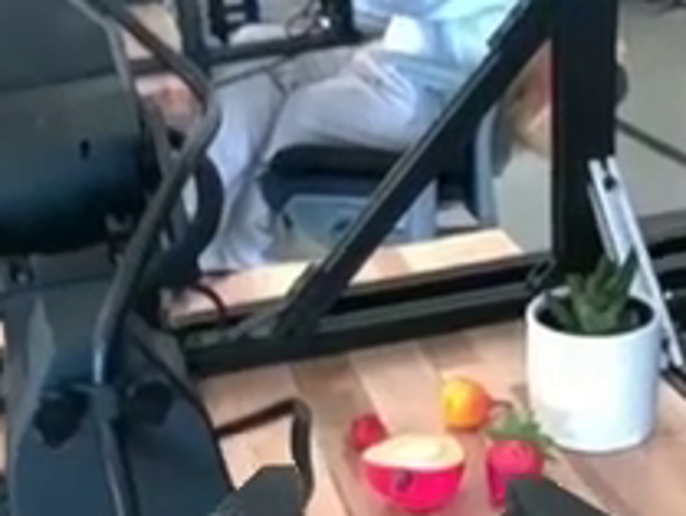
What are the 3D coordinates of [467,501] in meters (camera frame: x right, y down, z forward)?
(0.068, 0.134, 0.581)

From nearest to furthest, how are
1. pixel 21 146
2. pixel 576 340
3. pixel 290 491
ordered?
pixel 290 491 → pixel 21 146 → pixel 576 340

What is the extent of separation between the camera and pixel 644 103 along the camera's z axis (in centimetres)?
416.1

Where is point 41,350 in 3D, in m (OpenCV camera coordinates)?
(-0.084, 0.026, 0.293)

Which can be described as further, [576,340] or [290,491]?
[576,340]

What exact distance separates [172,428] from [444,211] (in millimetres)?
2012

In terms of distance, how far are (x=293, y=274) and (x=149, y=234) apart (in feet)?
1.850

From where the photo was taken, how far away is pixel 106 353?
0.282 meters

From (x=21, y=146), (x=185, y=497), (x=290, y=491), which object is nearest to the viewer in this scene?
(x=290, y=491)

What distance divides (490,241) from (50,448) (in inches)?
26.67

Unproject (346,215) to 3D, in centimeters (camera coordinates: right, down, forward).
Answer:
(0.4, -8.5, 223.8)

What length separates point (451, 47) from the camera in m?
2.113

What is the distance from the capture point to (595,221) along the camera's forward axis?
0.760 m

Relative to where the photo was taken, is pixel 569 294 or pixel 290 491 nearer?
pixel 290 491

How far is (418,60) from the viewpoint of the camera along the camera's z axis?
7.027 feet

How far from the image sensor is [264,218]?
223.5 cm

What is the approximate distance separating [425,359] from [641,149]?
10.536 feet

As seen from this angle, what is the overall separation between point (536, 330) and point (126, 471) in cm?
37.7

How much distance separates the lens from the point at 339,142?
2.220 m

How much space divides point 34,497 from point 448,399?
1.331 ft

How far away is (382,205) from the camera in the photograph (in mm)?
739

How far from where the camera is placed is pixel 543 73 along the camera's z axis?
0.736 metres
